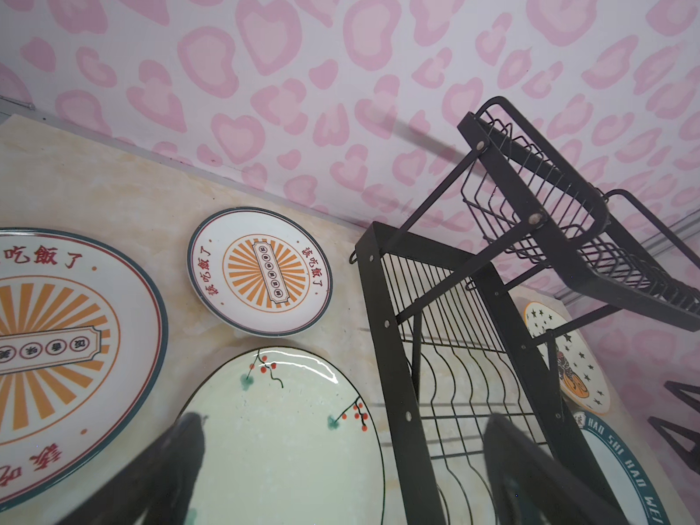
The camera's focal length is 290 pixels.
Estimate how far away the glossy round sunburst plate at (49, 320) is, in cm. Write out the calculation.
Actual span ≈ 19.4 cm
Edges: (49, 230), (49, 485)
Span in the image = 485 - 230 = 255 px
Depth = focal length × actual span / span in the image = 290 × 19.4 / 255 = 22.1 cm
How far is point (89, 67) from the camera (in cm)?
34.5
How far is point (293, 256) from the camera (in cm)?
41.1
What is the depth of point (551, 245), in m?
0.212
